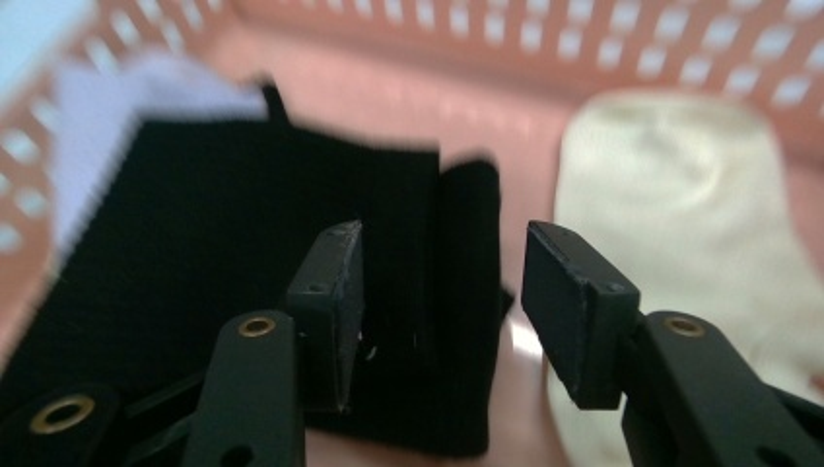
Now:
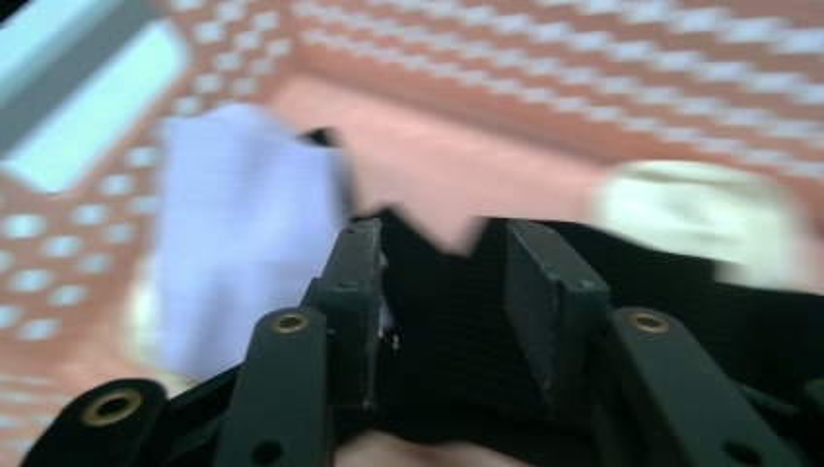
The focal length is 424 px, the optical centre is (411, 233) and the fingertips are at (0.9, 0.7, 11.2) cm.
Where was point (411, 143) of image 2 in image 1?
[362, 87]
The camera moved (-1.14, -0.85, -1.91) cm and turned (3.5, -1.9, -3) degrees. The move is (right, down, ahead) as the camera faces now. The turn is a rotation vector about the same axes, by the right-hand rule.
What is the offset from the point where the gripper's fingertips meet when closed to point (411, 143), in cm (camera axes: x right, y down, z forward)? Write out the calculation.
Same point in image 1: (362, 87)
Lens distortion: small
Corrected for the turn = (362, 87) rotated by (-3.5, 1.9, 3) degrees = (384, 114)
Disparity in y = 114 - 143 = -29 px
Pixels from centre = 114 - 233 = -119 px
Depth = (focal length * move down - pixels from centre * move ahead) / disparity = (424 * (-0.85) - (-119) * (-1.91)) / (-29) = (-360.4 - 227.29) / (-29) = -587.69 / (-29) = 20.3 cm
Right of the camera = (x - centre x) * depth / focal length = (411 - 411) * 20.3 / 424 = 0.0 cm
Down from the camera = (y - centre y) * depth / focal length = (143 - 233) * 20.3 / 424 = -4.3 cm
From the fingertips = (right, down, depth) - fingertips = (0.0, -4.3, 20.3) - (0.9, 0.7, 11.2) = (-0.9, -5.0, 9.1) cm
Would the fingertips close on that exact spot? no
